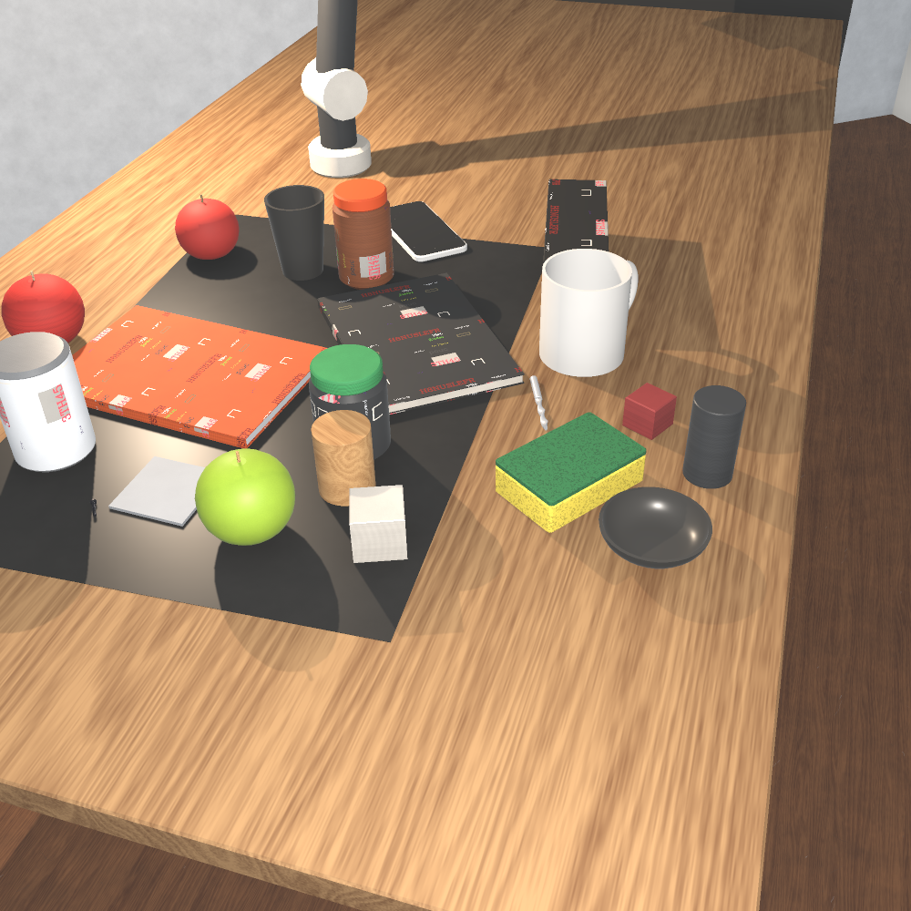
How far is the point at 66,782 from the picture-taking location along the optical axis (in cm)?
70.7

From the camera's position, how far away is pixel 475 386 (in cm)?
104.9

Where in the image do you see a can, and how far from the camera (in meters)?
[43, 403], 0.919 meters

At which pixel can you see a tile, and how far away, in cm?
[161,492], 93.7 cm

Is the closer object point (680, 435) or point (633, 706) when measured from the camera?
point (633, 706)

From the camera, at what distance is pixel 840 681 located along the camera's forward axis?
189.3 cm

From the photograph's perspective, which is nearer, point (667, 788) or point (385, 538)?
point (667, 788)

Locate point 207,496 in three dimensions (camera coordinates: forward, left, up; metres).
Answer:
(0.844, 0.199, -0.033)

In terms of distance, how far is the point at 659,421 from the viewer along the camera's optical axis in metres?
0.982

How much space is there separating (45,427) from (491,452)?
0.401 m

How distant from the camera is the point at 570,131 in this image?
159.0cm

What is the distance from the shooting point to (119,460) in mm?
979

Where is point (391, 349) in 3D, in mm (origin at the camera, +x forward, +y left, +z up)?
(1100, 67, 111)

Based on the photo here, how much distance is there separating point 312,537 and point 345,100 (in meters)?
0.754

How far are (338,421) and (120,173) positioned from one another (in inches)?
31.14

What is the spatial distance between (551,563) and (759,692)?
0.637 feet

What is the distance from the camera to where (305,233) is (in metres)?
1.200

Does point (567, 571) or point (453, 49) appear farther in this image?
point (453, 49)

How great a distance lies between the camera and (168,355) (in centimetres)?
109.8
